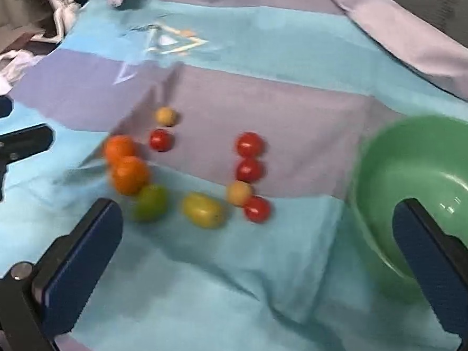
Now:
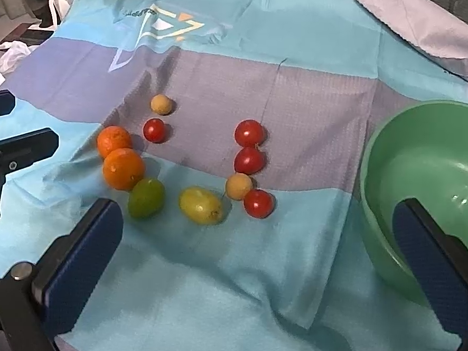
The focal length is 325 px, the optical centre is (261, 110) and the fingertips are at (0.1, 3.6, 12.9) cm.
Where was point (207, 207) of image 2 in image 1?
[209, 212]
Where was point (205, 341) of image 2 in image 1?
[203, 335]
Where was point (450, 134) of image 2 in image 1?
[440, 146]
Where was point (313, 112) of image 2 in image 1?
[309, 126]
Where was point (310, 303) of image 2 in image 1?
[305, 300]
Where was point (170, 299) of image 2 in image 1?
[171, 296]
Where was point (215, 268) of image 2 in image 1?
[216, 267]
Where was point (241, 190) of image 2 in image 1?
[241, 197]
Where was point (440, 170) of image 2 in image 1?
[429, 180]
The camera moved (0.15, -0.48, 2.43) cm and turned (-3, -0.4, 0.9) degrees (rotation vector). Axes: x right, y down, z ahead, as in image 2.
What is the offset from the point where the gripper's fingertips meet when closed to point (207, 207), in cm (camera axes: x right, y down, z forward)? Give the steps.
In image 1: (209, 212)
Lens distortion: too large to triangulate
Depth ~ 27.9 cm
Right of the camera ~ -4.8 cm
Down from the camera ~ 8.7 cm
From the fingertips = (right, down, depth) - fingertips = (-4.8, 8.7, 27.9) - (0.1, 3.6, 12.9) = (-4.9, 5.1, 15.0) cm
If I closed now, would that point be between the fingertips? no
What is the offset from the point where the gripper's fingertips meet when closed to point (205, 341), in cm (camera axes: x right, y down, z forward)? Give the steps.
In image 1: (203, 335)
Lens distortion: too large to triangulate
Depth ~ 20.2 cm
Right of the camera ~ -4.4 cm
Down from the camera ~ 17.9 cm
From the fingertips = (right, down, depth) - fingertips = (-4.4, 17.9, 20.2) - (0.1, 3.6, 12.9) = (-4.5, 14.3, 7.3) cm
If I closed now, would that point be between the fingertips? no
